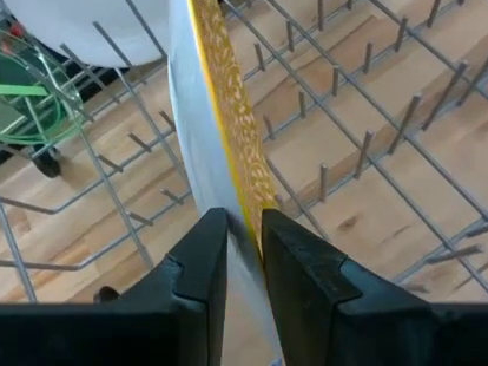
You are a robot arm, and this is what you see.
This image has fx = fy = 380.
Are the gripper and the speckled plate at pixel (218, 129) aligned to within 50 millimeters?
yep
